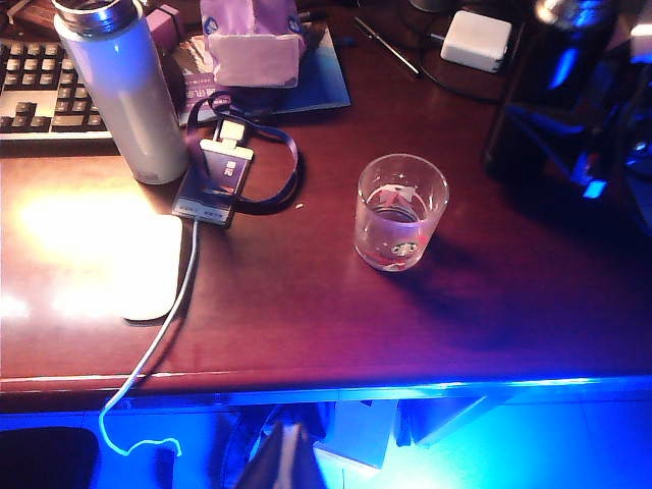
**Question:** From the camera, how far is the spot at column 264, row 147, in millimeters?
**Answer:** Somewhere near 536 millimeters.

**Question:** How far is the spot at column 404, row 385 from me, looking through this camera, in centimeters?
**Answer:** 41.8 centimeters, roughly.

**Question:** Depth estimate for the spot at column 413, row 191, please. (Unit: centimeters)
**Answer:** Roughly 43.6 centimeters from the viewpoint.

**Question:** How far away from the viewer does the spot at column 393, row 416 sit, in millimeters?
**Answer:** It's roughly 1004 millimeters from the lens.

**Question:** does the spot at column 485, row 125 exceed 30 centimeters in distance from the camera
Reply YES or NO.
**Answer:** YES.

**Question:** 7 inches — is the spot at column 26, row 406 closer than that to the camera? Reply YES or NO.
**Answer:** NO.

